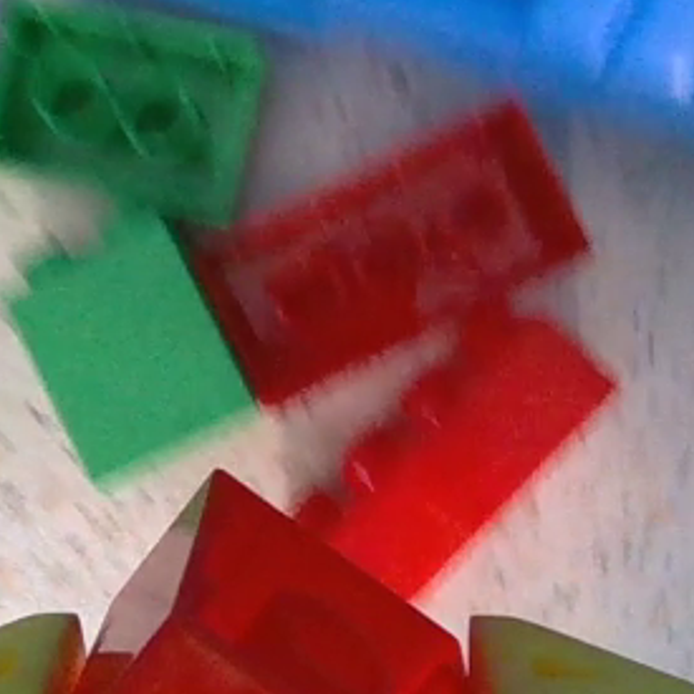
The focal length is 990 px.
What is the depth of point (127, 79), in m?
0.180
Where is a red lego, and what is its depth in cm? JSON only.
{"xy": [319, 286], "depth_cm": 17.6}
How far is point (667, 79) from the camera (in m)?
0.137
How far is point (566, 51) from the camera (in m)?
0.139
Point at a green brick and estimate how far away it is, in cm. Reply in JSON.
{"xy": [117, 326], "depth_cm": 16.8}
